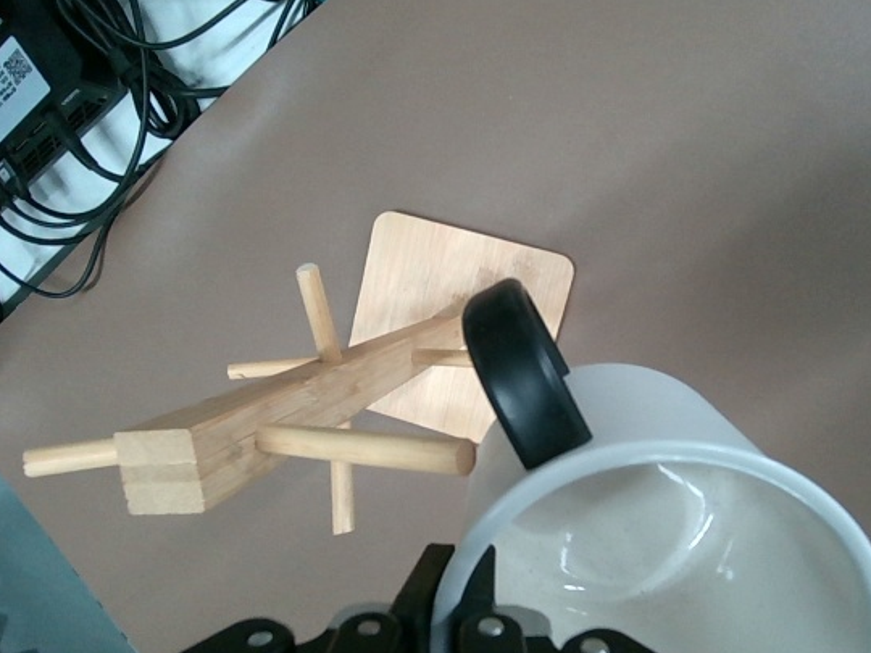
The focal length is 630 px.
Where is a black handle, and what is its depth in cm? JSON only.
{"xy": [521, 366], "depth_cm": 12.1}
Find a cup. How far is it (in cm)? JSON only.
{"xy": [628, 510], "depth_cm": 19.7}
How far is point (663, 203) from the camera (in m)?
0.454
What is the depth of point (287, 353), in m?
0.527
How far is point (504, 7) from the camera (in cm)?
45.0
